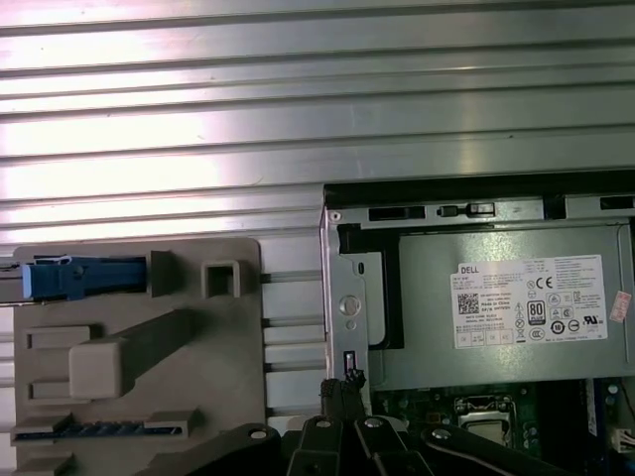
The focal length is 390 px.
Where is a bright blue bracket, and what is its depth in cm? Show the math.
Location: (71, 278)
Opposite edges: (83, 257), (83, 297)
Apparent size = 297 - 257 = 40 px
Actual size ~ 2.4 cm
Distance = focal length * actual size / apparent size = 390 * 2.4 / 40 = 23.4 cm
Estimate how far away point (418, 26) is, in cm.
35.8
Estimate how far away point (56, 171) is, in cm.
35.3
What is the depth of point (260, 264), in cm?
35.1
